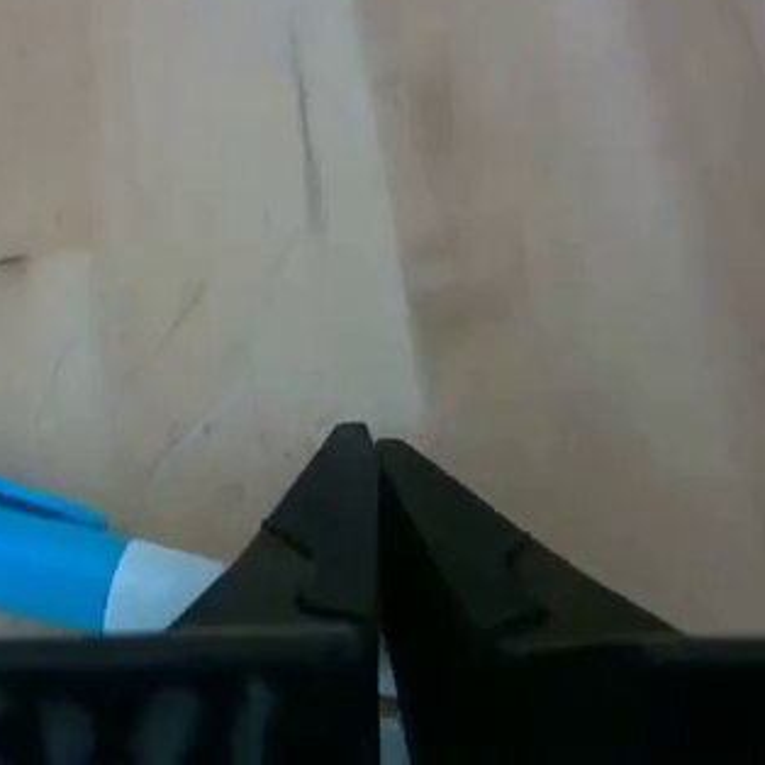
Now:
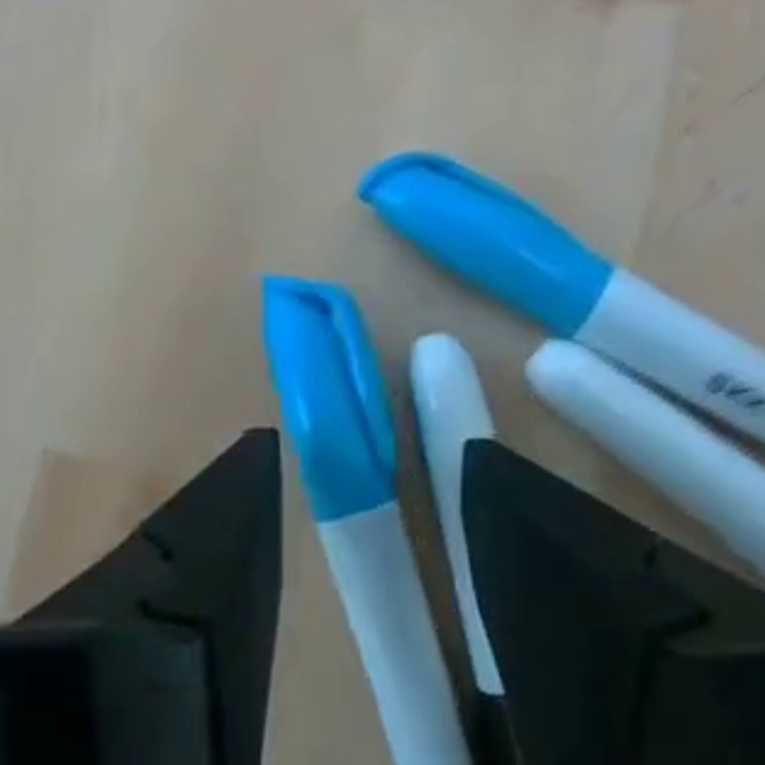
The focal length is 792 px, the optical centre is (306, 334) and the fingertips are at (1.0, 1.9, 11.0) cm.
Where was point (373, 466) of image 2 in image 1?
out of view
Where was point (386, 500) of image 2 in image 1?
out of view
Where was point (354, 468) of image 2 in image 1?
out of view
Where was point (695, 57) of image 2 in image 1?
[118, 298]
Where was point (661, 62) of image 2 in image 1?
[86, 311]
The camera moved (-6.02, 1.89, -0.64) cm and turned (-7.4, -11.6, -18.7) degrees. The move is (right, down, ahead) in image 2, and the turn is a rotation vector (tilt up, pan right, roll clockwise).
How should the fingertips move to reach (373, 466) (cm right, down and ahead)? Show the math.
Same point in image 1: out of view, so can't triangulate
Estimated depth ≈ 11.3 cm
Right of the camera = (x - centre x) × depth / focal length = (373 - 306) × 11.3 / 792 = 1.0 cm
Down from the camera = (y - centre y) × depth / focal length = (466 - 334) × 11.3 / 792 = 1.9 cm
Offset = (right, down, depth) - fingertips = (1.0, 1.9, 11.3) - (1.0, 1.9, 11.0) = (0.0, 0.0, 0.3) cm
Between the fingers? yes
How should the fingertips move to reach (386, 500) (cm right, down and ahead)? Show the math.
Same point in image 1: out of view, so can't triangulate
Estimated depth ≈ 11.4 cm
Right of the camera = (x - centre x) × depth / focal length = (386 - 306) × 11.4 / 792 = 1.2 cm
Down from the camera = (y - centre y) × depth / focal length = (500 - 334) × 11.4 / 792 = 2.4 cm
Offset = (right, down, depth) - fingertips = (1.2, 2.4, 11.4) - (1.0, 1.9, 11.0) = (0.2, 0.5, 0.4) cm
Between the fingers? yes
